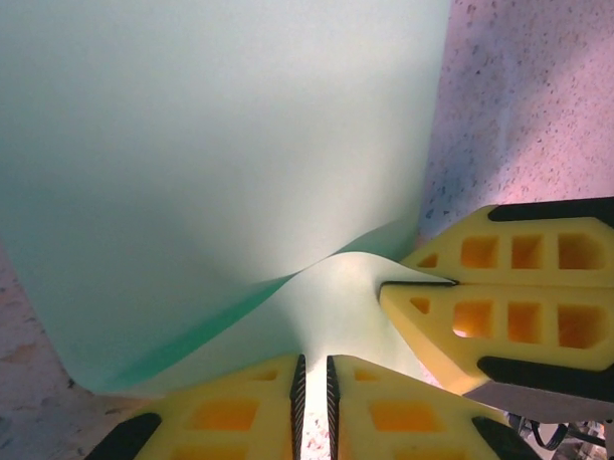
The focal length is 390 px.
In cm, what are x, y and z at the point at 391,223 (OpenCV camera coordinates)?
(2.6, -0.2, 11.9)

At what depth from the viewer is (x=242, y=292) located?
0.088m

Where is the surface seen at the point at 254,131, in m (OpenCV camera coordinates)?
(-0.010, -0.020, 0.077)

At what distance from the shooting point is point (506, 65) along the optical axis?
5.59 inches

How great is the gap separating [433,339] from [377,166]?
0.049 m

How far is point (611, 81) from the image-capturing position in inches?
9.77

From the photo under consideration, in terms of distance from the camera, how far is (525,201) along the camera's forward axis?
20.1cm

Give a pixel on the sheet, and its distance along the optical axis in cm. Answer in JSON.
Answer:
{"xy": [220, 141], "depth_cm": 7.3}

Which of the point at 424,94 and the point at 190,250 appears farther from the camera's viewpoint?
the point at 424,94

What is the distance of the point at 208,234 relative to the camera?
0.253ft

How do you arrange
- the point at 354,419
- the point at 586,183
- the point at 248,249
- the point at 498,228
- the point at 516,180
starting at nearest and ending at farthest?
the point at 354,419 < the point at 248,249 < the point at 498,228 < the point at 516,180 < the point at 586,183

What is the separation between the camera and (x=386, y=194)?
0.114 metres

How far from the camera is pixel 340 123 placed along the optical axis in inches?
3.64

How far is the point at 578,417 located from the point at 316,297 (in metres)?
0.070

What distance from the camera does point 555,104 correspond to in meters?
0.189

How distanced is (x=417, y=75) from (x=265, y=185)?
0.185 ft

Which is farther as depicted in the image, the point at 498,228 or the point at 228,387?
the point at 498,228
